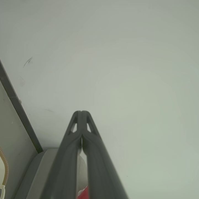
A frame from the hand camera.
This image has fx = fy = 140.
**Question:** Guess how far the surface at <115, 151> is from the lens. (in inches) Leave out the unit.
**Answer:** 32.1

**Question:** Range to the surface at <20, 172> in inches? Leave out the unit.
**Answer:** 25.8

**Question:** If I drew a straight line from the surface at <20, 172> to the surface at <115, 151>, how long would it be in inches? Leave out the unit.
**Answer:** 20.8

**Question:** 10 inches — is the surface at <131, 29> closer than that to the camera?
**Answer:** nope

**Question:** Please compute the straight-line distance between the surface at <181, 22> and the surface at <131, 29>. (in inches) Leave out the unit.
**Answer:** 6.3

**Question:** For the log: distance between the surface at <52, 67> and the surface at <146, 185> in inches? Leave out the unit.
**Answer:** 41.2

